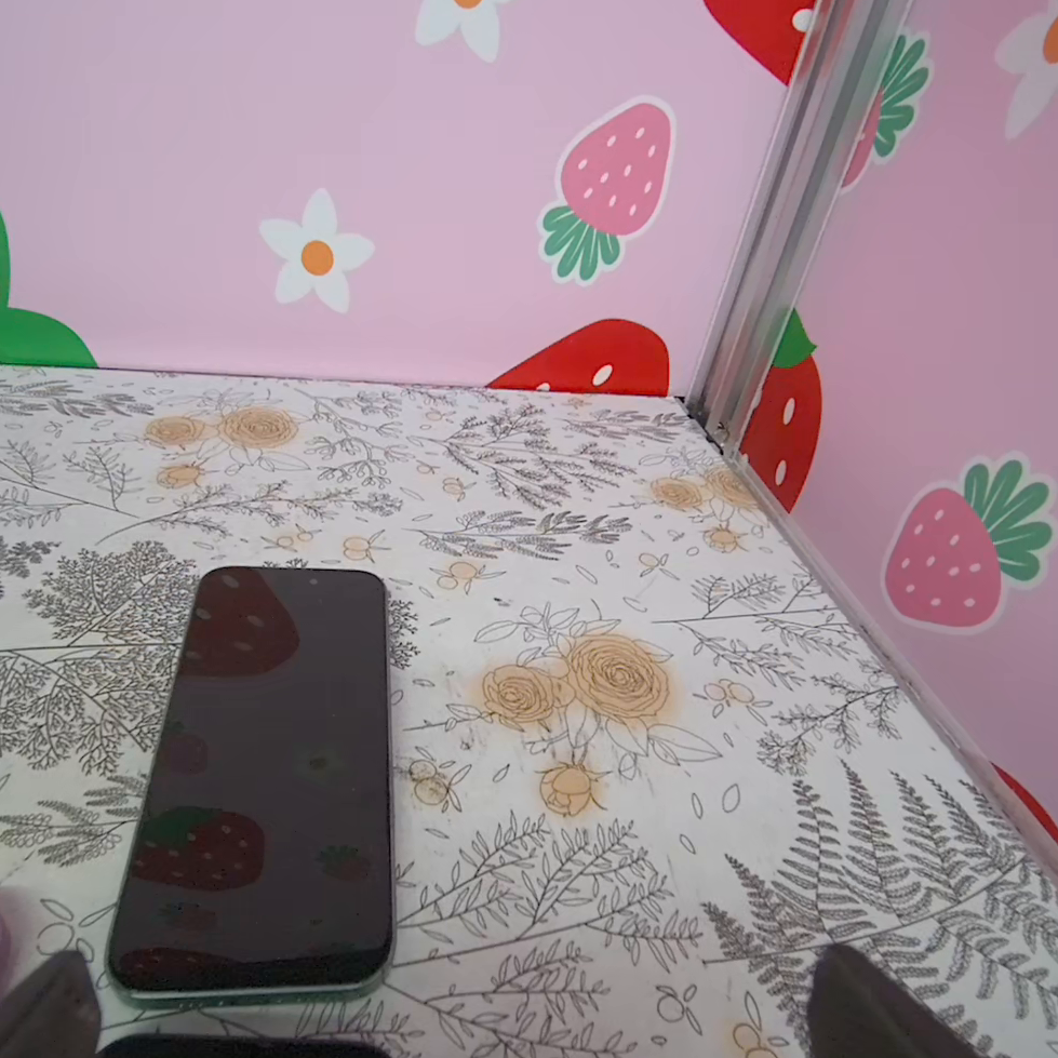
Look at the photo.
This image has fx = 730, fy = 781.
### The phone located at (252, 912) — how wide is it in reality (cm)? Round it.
7

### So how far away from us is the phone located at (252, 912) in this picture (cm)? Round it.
19

